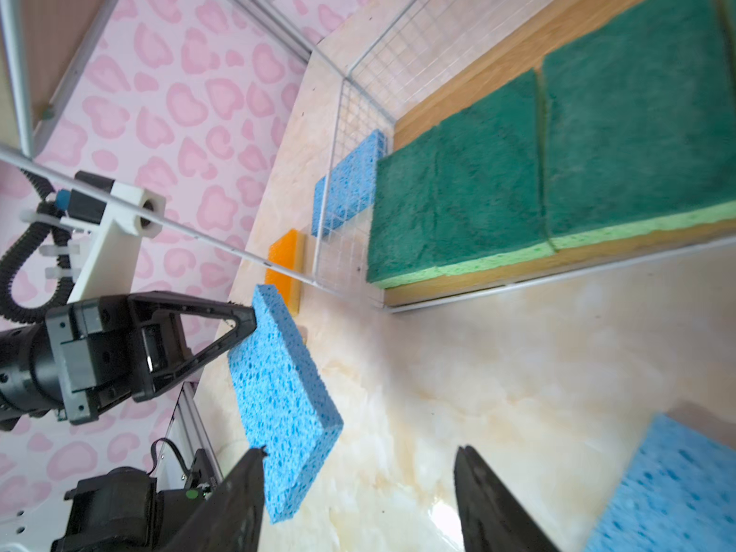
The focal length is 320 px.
Prompt: To swap the light blue sponge at (698, 508) and the orange-topped sponge at (286, 252), which way should someone at the camera slide the orange-topped sponge at (286, 252), left or right? Return JSON.
Response: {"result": "right"}

Prompt: Suppose a leash fixed at the camera lets a toy go as far as the orange-topped sponge at (286, 252) at most. Could the toy get to the light blue sponge at (698, 508)? Return JSON.
Response: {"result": "yes"}

Prompt: At a constant speed, which of the orange-topped sponge at (286, 252) or the green sponge at (455, 209) would the camera reach later if heading straight for it? Return JSON.
Response: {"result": "the orange-topped sponge"}

Prompt: Always grabbing the rightmost remaining item in view, which of the green sponge at (455, 209) or the light blue sponge at (698, 508) gets picked second? Return JSON.
Response: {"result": "the green sponge"}

